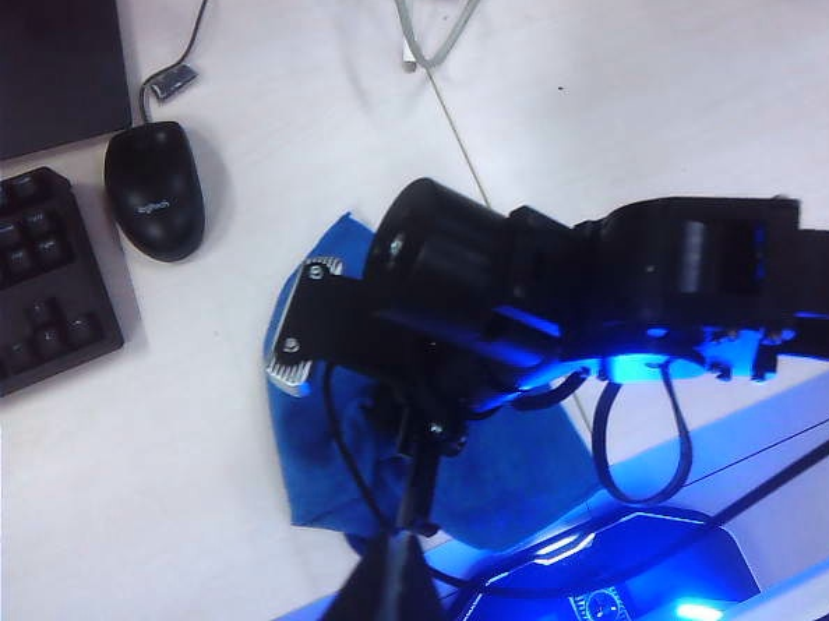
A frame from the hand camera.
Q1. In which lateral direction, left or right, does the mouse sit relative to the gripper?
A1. Left.

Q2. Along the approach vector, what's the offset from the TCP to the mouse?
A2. 14.0 inches.

